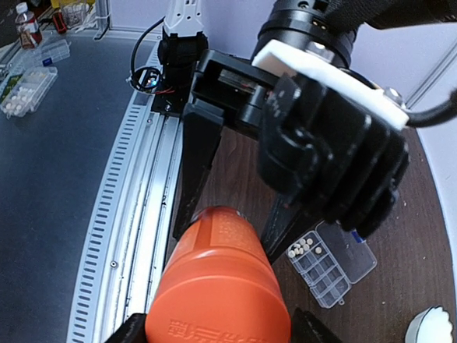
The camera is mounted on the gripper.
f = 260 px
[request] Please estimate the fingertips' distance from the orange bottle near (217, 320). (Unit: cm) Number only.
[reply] 1.8
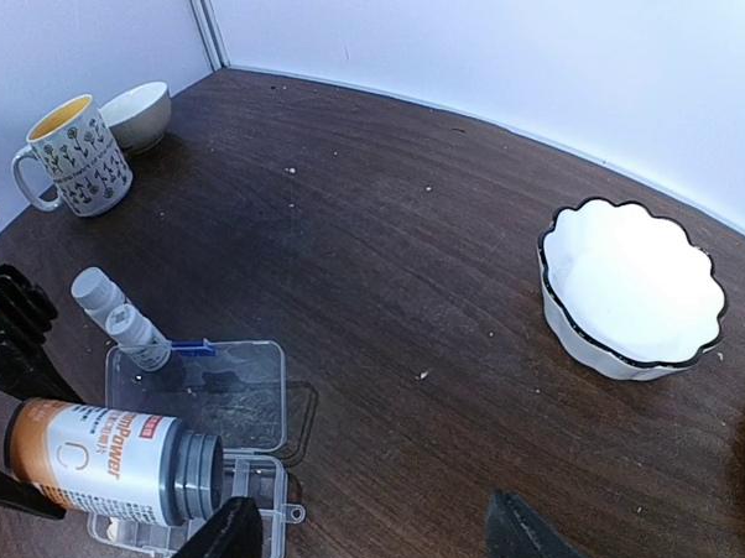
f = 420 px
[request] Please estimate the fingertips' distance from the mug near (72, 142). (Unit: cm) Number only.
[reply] 44.0
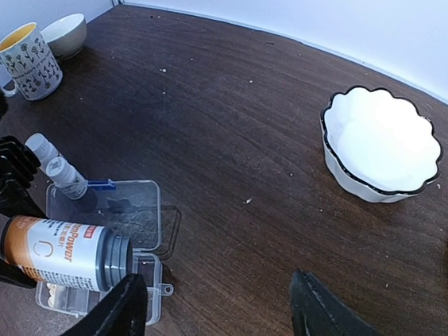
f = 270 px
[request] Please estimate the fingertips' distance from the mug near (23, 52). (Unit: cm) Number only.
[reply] 44.0
